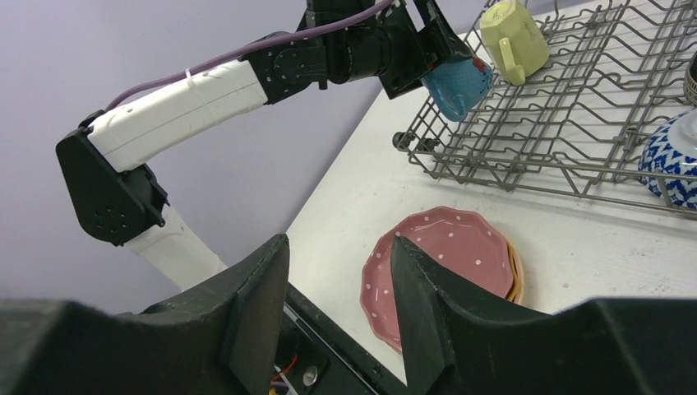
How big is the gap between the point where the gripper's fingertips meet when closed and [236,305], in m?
0.07

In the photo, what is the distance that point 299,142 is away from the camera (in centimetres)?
88.6

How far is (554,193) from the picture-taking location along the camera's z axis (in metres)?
0.46

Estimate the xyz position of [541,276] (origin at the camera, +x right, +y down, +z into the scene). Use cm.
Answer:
(22.8, 9.2, 41.3)

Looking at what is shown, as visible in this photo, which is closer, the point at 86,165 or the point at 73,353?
the point at 73,353

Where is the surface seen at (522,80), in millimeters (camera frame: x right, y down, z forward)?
(285, -188, 572)

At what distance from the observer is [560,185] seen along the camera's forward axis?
46.0cm

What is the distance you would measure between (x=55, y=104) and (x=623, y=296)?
0.87 metres

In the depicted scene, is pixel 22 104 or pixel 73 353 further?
pixel 22 104

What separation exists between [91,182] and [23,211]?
405mm

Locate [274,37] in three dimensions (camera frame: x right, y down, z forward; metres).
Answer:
(-0.073, -0.164, 0.365)

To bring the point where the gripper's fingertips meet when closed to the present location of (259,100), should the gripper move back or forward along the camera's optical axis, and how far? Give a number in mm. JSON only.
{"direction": "forward", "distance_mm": 238}

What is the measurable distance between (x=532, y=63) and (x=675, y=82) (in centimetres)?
19.1

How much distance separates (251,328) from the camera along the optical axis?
0.287 feet

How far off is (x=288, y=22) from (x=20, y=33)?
486mm

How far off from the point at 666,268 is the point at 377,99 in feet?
2.39

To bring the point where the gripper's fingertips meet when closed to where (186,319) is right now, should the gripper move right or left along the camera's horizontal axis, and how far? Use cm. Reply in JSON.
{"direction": "left", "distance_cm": 2.4}

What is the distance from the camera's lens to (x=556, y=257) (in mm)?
414

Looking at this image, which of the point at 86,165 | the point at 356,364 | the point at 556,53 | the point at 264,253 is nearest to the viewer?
the point at 264,253

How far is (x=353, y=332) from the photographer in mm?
560

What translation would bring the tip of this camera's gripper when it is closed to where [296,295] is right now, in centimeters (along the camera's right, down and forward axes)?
(-9.7, 17.9, 56.8)

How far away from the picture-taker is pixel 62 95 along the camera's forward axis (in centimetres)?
62.3

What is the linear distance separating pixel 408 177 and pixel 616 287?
0.38m

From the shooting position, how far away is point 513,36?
55.0 centimetres

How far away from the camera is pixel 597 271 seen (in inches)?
14.79

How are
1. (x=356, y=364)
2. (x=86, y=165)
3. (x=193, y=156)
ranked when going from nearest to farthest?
(x=86, y=165)
(x=356, y=364)
(x=193, y=156)

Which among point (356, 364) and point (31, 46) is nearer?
point (356, 364)
